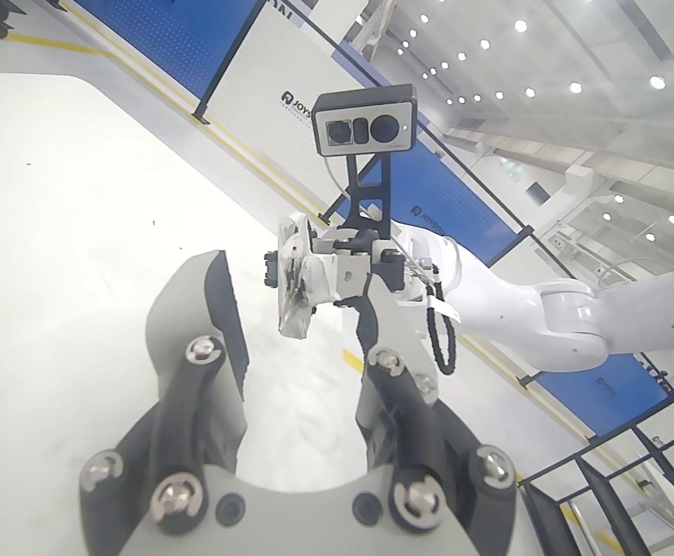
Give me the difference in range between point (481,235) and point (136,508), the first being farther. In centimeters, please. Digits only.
318

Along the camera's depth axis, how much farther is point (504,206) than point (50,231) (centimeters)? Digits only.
284

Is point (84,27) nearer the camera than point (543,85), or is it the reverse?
point (84,27)

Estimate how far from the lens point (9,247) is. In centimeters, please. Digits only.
23

